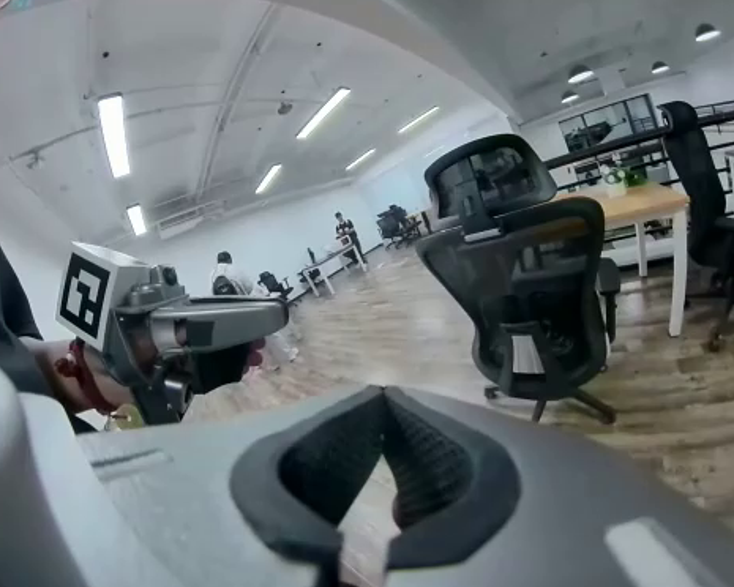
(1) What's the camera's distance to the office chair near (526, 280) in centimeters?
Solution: 57 cm
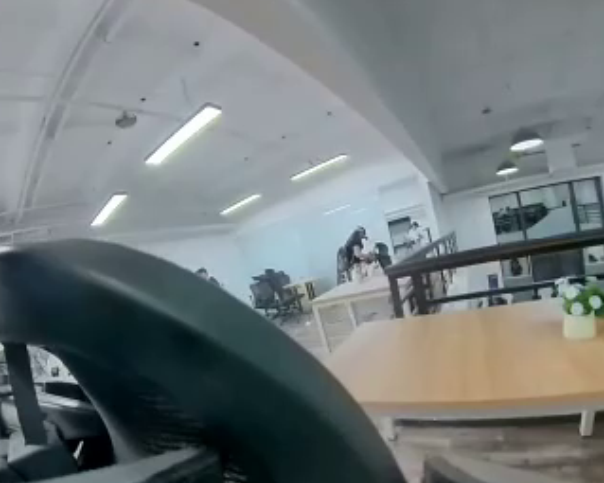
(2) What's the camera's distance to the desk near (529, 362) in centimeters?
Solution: 62 cm
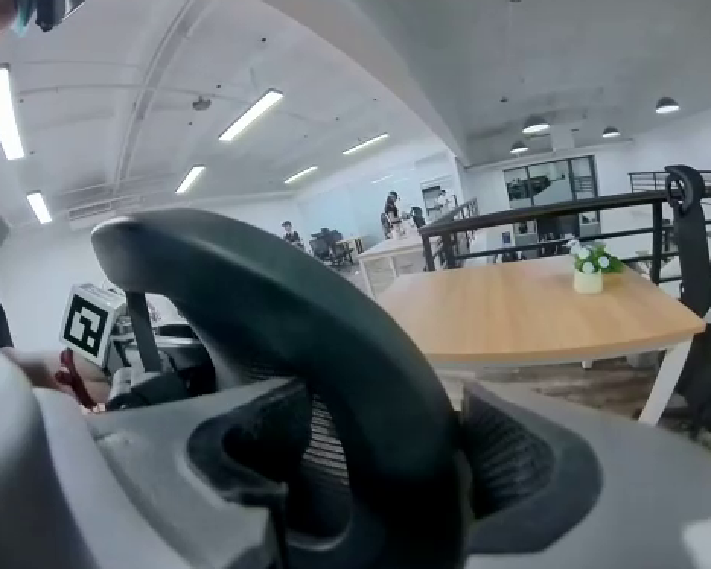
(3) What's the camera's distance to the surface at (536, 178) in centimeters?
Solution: 542 cm
